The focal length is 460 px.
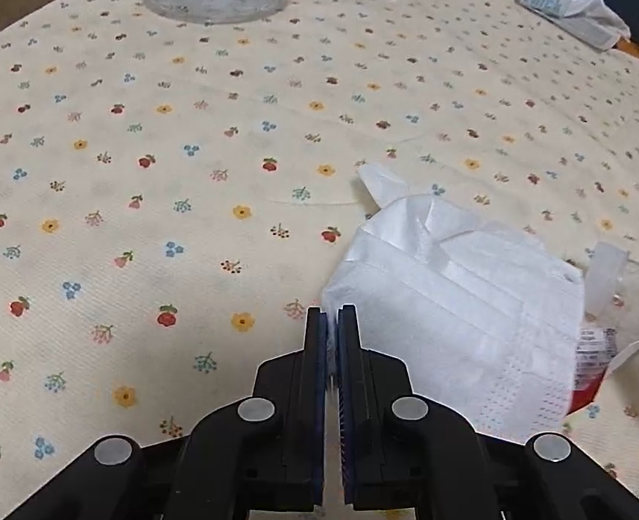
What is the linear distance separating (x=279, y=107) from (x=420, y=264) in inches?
5.07

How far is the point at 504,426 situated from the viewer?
0.427 feet

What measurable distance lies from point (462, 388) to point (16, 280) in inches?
6.27

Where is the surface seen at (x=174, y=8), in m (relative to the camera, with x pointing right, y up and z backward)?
(-0.102, 0.171, -0.271)

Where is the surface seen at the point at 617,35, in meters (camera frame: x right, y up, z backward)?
(0.412, 0.295, -0.476)

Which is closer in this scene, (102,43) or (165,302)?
(165,302)

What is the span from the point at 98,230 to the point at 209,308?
0.056m

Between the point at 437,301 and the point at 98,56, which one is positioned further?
the point at 98,56

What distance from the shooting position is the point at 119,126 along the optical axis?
0.203 meters

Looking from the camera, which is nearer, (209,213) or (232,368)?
(232,368)

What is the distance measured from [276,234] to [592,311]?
130 millimetres

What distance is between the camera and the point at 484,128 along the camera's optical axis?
25.6cm

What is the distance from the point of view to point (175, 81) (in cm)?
23.1

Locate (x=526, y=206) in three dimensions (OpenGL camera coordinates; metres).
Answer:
(0.106, 0.026, -0.218)

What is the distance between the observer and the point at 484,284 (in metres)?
0.148

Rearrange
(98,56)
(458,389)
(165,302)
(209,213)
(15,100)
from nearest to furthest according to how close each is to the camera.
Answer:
(458,389) < (165,302) < (209,213) < (15,100) < (98,56)

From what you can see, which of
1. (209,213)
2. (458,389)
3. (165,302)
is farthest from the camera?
(209,213)

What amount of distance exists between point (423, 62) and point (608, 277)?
0.205 meters

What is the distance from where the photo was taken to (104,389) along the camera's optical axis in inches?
5.16

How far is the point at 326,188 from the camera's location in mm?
202

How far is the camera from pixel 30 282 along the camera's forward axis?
145 millimetres

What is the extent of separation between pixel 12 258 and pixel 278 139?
0.134 metres

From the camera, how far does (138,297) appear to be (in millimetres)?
153
